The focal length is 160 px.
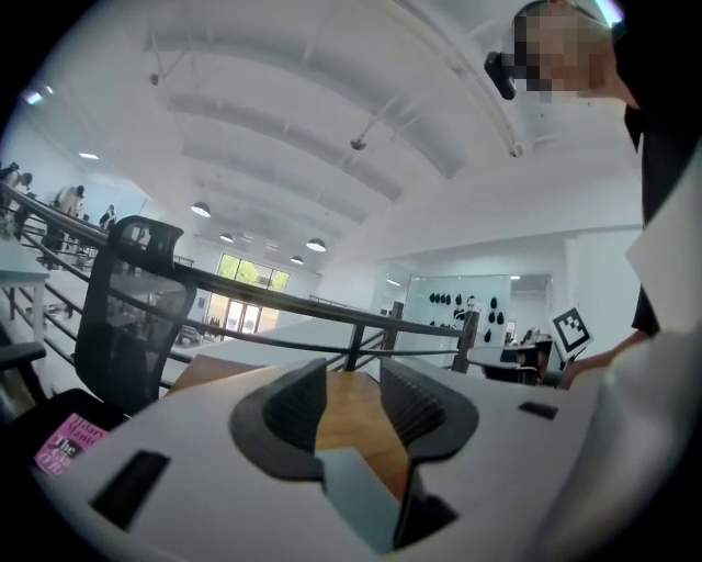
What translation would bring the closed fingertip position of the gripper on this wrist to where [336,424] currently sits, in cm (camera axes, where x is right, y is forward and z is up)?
(-4.9, 24.0, -32.7)

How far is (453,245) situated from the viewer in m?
2.182

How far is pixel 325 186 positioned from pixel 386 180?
4.991ft

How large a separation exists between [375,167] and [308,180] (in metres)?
1.707

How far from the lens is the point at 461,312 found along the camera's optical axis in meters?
3.564

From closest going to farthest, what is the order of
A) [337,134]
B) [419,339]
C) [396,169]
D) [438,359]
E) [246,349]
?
[246,349]
[337,134]
[396,169]
[438,359]
[419,339]

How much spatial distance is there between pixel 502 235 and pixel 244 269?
7287mm

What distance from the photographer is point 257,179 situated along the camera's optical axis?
3.423 meters

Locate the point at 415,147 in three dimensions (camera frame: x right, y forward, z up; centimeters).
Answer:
(94.7, 200.5, 197.7)

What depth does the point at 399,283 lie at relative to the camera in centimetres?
469.8

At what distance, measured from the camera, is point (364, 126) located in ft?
6.777

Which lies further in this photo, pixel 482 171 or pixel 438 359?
pixel 438 359

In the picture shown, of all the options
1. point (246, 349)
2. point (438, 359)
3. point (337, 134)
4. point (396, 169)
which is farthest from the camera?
point (438, 359)

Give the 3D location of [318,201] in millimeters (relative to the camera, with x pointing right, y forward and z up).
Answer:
(-918, 4259, 2146)

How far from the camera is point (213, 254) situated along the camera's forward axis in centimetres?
526.8

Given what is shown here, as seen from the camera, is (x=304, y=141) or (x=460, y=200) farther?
(x=304, y=141)

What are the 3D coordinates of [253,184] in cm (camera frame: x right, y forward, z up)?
(-266.9, 375.8, 257.1)

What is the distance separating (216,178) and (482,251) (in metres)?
6.348

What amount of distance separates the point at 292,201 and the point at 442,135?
398.7 cm

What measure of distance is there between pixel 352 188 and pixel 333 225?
1.847m

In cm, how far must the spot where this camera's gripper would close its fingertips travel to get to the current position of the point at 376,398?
57.1

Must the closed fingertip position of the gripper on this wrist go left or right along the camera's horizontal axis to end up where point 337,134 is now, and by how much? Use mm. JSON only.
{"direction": "left", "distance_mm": 264}

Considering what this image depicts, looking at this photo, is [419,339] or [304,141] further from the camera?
[419,339]

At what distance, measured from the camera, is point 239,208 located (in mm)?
4769

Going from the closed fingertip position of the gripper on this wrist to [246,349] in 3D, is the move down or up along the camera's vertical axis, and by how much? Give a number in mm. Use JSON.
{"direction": "down", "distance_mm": 824}

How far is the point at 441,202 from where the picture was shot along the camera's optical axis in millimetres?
2525

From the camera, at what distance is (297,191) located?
12.869ft
